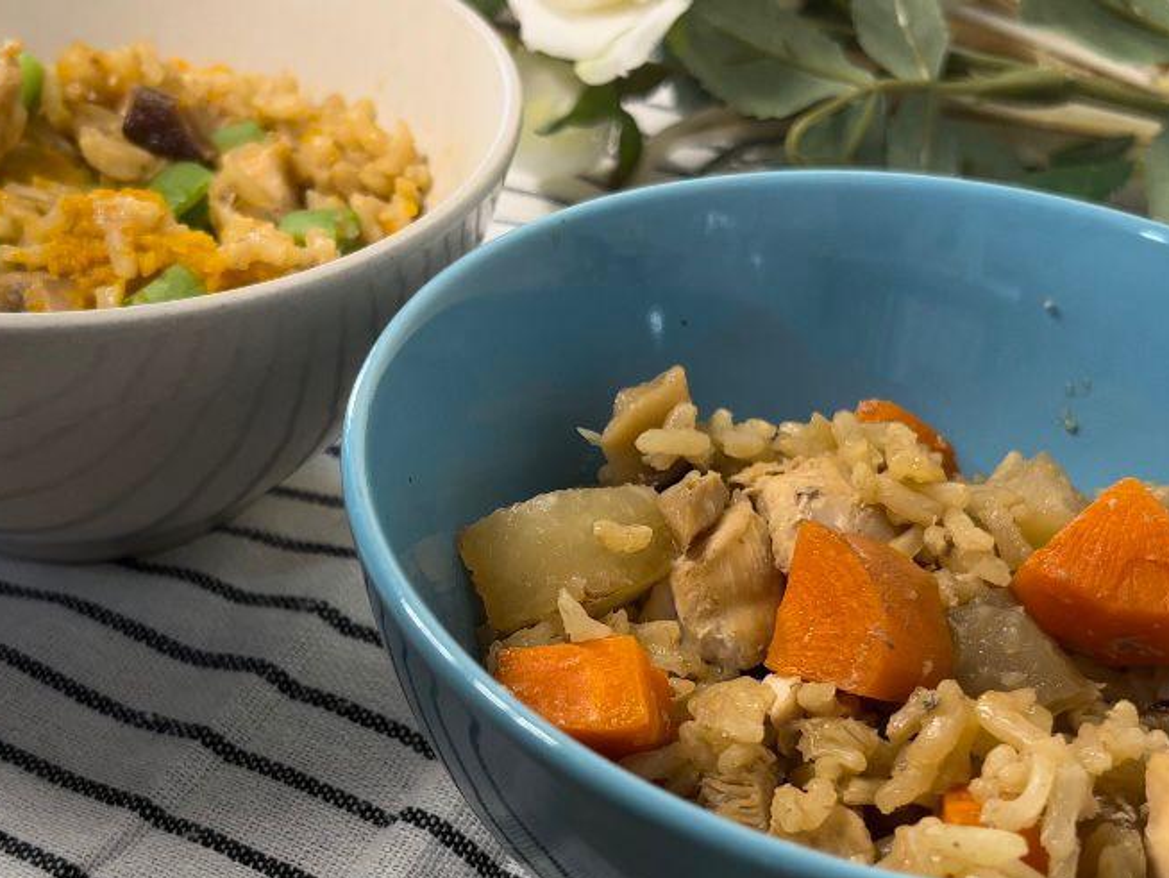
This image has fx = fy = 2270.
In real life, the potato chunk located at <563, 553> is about 0.028 m long.
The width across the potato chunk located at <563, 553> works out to 0.018 m.
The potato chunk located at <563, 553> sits 0.316 m from the camera.
